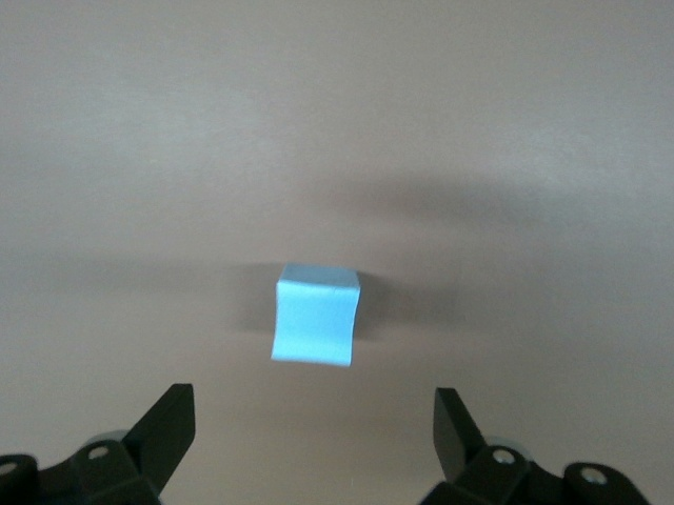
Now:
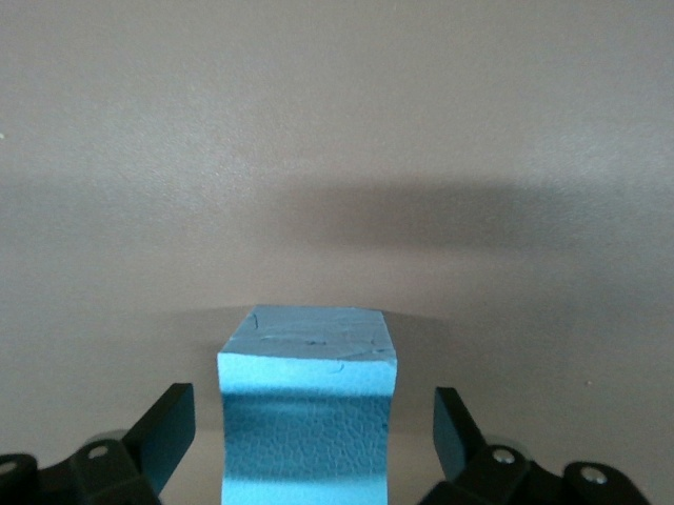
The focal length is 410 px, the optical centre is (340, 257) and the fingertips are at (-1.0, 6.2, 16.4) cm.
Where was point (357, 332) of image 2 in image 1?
[343, 278]
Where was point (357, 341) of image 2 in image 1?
[342, 281]
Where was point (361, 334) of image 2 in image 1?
[344, 278]
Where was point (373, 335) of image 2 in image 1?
[350, 279]
